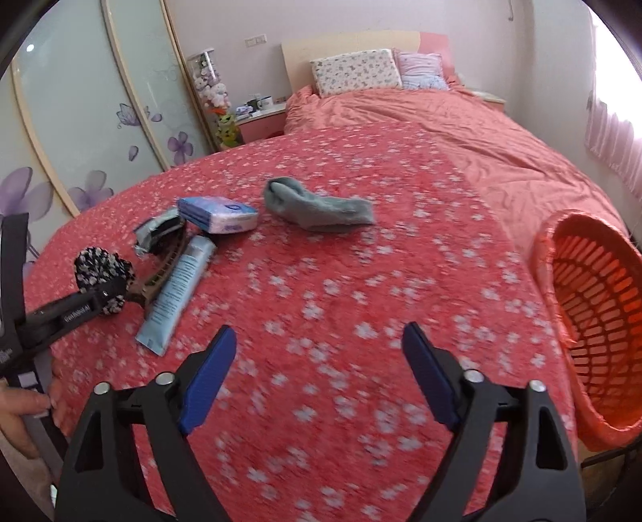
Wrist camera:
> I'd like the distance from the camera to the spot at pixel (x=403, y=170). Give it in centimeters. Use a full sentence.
The depth of the spot at pixel (x=403, y=170) is 24.7 centimeters.
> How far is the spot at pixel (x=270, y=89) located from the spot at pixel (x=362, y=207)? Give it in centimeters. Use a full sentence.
The actual distance between the spot at pixel (x=270, y=89) and the spot at pixel (x=362, y=207) is close to 214.2 centimeters.
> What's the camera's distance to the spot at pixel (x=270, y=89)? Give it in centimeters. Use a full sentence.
Looking through the camera, the spot at pixel (x=270, y=89) is about 170.8 centimeters away.
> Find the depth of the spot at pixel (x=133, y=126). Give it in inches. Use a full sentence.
The z-distance from the camera to the spot at pixel (x=133, y=126) is 39.6 inches.
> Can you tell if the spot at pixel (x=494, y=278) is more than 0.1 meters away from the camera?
yes
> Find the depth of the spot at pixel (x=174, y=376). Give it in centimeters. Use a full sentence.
From where the picture was taken, the spot at pixel (x=174, y=376) is about 6.8 centimeters away.
